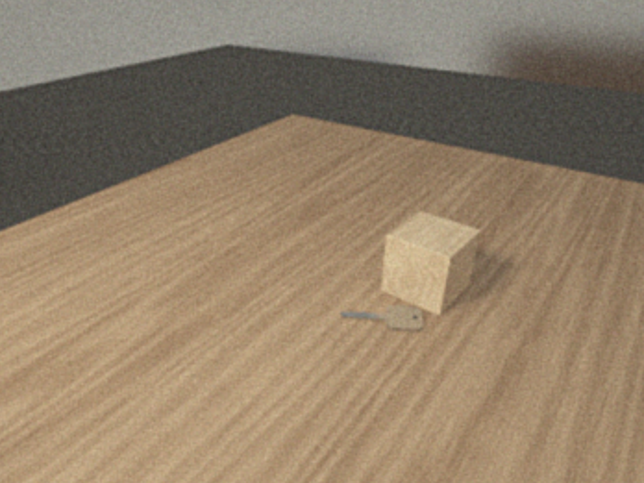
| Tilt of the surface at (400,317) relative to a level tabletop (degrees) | 1° |
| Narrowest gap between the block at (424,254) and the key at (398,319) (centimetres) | 0.5 cm |
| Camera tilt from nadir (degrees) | 60° |
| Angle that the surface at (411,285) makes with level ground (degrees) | 90° |
